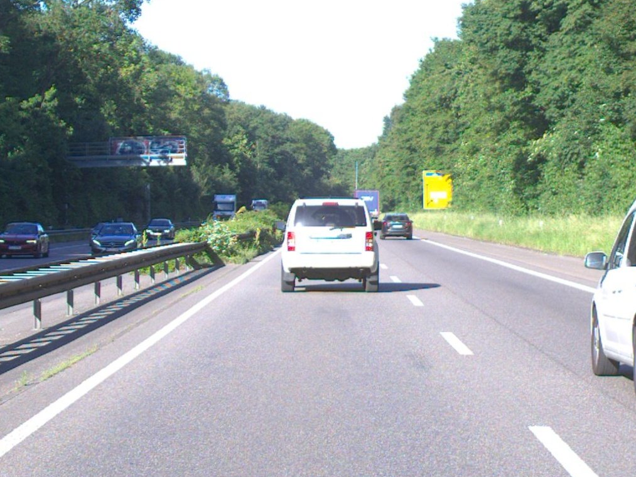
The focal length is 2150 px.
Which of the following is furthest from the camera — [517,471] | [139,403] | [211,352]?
[211,352]

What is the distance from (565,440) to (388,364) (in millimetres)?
6995

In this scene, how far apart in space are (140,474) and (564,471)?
2516mm

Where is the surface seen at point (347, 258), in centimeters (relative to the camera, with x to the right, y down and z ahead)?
(53, 35, 3842)

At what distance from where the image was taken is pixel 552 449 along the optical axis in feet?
45.8

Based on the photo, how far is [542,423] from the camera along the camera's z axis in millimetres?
15679

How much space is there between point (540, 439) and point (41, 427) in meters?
3.49

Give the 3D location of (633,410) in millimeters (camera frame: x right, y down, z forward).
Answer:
(2441, 1329, 16633)

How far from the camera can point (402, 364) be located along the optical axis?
70.3 ft

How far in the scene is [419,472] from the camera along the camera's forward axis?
12.7 meters

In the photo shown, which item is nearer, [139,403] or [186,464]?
[186,464]

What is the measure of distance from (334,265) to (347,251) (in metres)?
0.36

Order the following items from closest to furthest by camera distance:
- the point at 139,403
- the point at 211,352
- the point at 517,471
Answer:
the point at 517,471 < the point at 139,403 < the point at 211,352

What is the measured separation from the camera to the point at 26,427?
1518 cm

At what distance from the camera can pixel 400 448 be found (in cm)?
1397

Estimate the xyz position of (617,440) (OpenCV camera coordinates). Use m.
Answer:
(2.02, 1.35, 14.48)

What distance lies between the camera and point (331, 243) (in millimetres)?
38562

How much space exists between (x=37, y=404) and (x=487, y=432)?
3.85m

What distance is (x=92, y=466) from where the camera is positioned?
42.2 ft

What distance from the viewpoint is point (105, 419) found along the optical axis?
1573cm

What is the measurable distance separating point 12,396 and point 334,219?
21.4 metres
